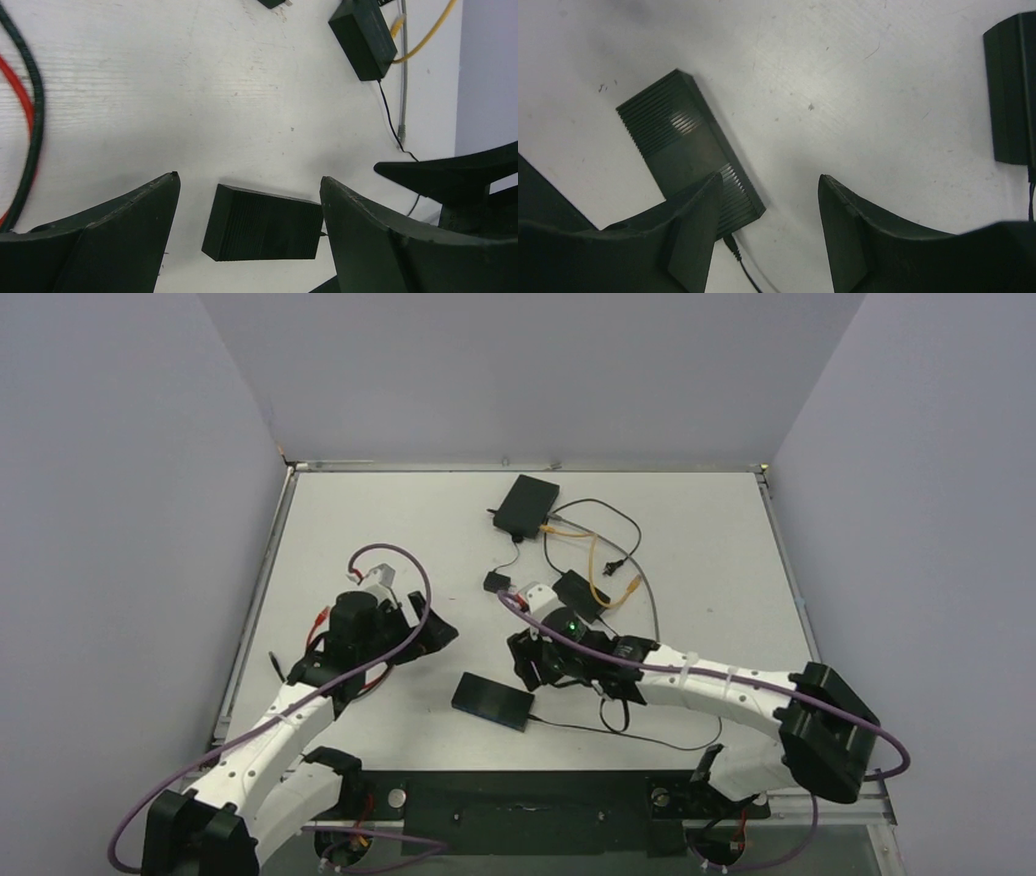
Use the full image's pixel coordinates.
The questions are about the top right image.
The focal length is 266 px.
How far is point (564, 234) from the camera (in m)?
0.041
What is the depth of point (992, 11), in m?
0.210
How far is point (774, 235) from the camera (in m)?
0.236
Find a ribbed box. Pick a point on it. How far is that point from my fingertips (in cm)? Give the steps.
Where the fingertips would meet: pixel (769, 178), depth ≈ 14.9 cm
Ribbed box: pixel (677, 138), depth ≈ 21.7 cm
Forward = object depth − fingertip depth = 21.7 − 14.9 = 6.8 cm
Right of the fingertips ≈ -7.7 cm
Down from the fingertips ≈ -2.5 cm
Distance = √(forward² + right² + down²) = √(6.8² + (-7.7)² + (-2.5)²) = 10.6 cm
